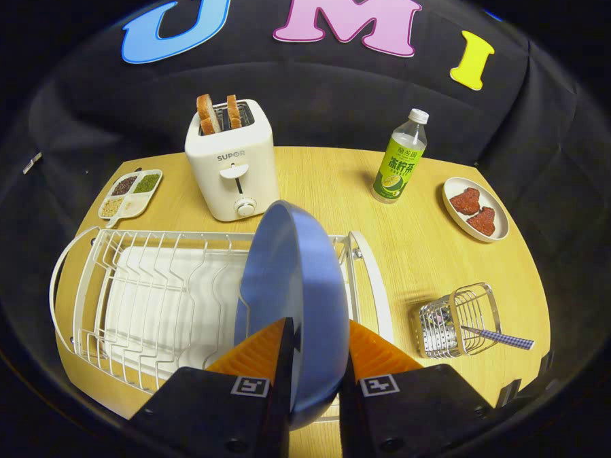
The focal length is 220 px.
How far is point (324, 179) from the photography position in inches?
17.49

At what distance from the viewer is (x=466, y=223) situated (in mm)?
361

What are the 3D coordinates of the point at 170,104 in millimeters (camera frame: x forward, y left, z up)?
(398, 346, 362)

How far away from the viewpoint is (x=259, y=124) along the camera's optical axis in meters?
0.276

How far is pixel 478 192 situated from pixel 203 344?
0.677 metres

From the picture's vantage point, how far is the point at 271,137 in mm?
273

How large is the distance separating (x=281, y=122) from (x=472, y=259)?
57.0 centimetres

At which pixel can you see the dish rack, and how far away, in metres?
(147, 299), 0.252 metres

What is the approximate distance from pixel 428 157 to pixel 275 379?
826mm

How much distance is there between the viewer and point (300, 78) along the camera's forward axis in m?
0.407

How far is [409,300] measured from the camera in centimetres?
29.4

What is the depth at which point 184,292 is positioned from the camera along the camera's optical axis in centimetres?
26.8

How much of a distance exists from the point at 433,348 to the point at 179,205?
0.500m

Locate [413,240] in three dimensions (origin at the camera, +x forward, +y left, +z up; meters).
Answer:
(0.363, -0.192, -0.022)

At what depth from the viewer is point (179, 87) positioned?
1.186 feet

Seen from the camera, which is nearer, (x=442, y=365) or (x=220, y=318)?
(x=442, y=365)

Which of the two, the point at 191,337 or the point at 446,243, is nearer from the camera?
the point at 191,337
